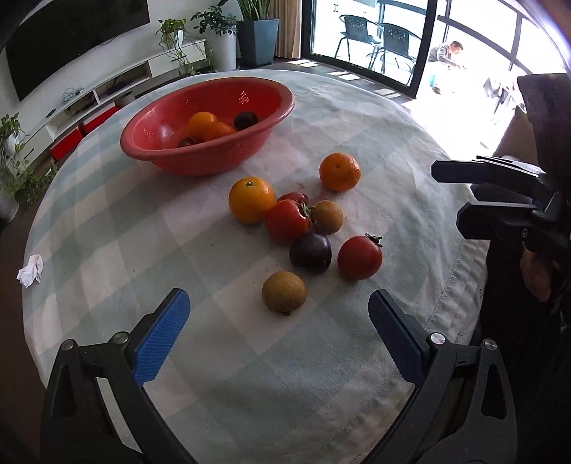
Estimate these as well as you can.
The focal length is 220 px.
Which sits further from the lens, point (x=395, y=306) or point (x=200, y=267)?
Point (x=200, y=267)
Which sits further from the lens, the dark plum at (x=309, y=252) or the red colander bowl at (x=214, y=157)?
The red colander bowl
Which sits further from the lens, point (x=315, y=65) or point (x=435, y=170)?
Point (x=315, y=65)
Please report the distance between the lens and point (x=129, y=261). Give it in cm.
16.1 cm
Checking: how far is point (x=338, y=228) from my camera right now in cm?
17.1 cm
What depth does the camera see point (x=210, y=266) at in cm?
16.3 cm
